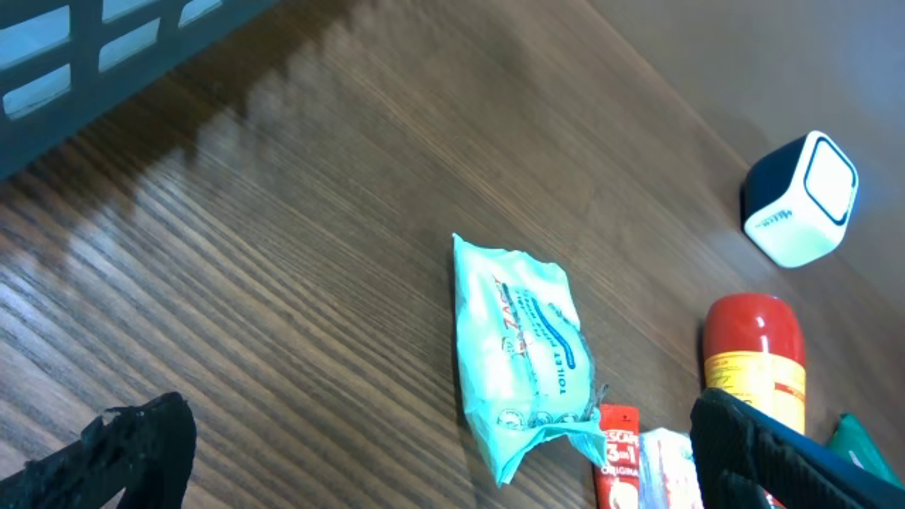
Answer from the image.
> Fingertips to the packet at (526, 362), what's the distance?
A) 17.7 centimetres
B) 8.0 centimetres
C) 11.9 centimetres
C
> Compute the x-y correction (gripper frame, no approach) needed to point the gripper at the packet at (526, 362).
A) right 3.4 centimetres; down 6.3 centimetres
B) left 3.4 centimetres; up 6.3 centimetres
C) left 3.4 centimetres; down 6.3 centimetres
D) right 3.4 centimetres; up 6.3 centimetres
A
